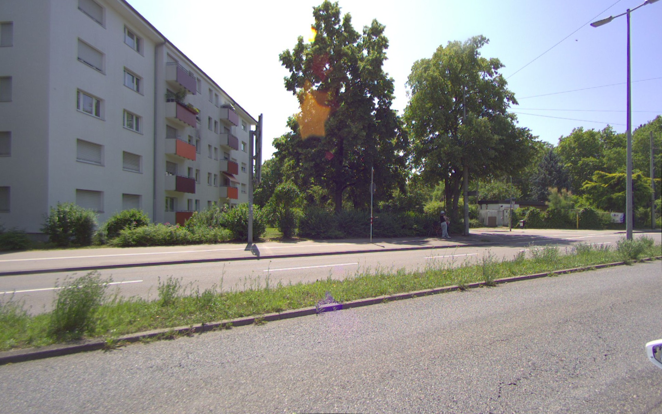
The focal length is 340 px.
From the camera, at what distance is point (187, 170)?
2993cm

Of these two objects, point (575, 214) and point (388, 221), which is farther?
point (575, 214)

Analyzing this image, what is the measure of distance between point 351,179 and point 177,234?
16.4 metres

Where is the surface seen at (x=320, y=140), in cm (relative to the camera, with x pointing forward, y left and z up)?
(2373, 95, 463)

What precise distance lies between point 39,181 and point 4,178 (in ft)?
6.09

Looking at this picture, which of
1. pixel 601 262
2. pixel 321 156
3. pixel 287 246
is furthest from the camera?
pixel 321 156

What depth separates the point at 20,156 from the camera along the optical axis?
16781mm

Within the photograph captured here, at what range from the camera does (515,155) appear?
24.0 metres

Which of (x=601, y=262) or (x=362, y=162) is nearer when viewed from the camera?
(x=601, y=262)

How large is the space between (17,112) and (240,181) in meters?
28.4

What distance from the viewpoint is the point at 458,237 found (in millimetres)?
19798

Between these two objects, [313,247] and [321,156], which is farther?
[321,156]

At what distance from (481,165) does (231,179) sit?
968 inches

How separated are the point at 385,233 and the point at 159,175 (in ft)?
56.2

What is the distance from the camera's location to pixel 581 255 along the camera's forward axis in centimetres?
976

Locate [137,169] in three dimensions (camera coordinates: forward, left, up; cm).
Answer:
(2394, 1380, 272)

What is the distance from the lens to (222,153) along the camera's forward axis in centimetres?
3723

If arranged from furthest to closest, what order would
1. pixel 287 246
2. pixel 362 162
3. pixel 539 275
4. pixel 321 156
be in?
pixel 362 162 → pixel 321 156 → pixel 287 246 → pixel 539 275

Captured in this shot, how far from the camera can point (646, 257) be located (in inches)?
421

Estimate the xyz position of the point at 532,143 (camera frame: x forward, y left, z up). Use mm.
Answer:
(23568, -13815, 4439)

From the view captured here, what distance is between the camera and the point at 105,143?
20.6 m

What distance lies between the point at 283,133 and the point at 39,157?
46.2 ft

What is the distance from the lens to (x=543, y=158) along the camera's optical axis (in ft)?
233
